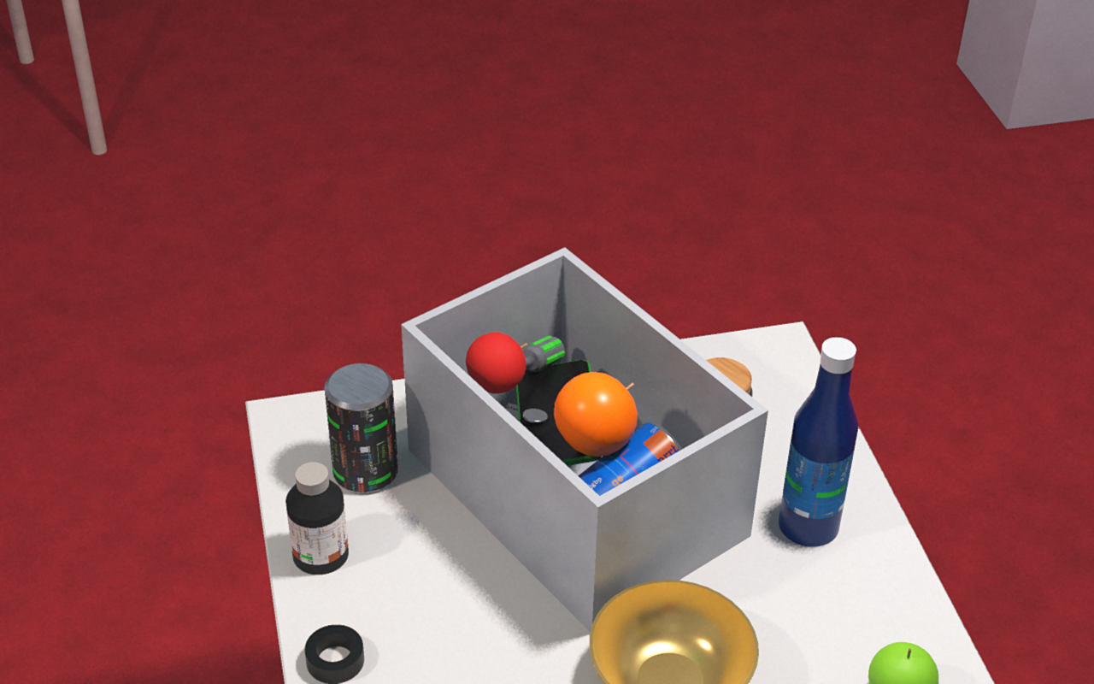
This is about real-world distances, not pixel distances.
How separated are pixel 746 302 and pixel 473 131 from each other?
70.2 cm

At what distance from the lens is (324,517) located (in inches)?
60.98

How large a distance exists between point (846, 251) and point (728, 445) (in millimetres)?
1528

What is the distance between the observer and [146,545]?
243.9cm

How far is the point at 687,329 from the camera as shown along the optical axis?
281.6 cm

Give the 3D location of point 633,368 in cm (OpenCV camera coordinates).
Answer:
(8.7, 2.6, 167.4)

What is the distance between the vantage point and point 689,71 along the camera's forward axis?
3422mm

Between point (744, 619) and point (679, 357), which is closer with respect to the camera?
point (744, 619)

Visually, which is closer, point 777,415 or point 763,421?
point 763,421

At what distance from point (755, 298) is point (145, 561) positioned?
111.3 cm

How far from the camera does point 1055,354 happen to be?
109.51 inches

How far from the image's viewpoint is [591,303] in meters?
1.689

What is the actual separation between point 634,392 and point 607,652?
0.976 feet

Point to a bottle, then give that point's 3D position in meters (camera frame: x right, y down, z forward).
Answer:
(316, 521), at (-0.212, 0.165, 1.548)

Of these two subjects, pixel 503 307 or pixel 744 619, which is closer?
pixel 744 619

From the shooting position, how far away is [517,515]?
5.170ft

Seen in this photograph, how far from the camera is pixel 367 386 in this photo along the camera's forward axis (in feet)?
5.307

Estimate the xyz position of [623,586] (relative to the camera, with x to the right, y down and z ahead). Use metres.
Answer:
(0.070, 0.224, 1.538)
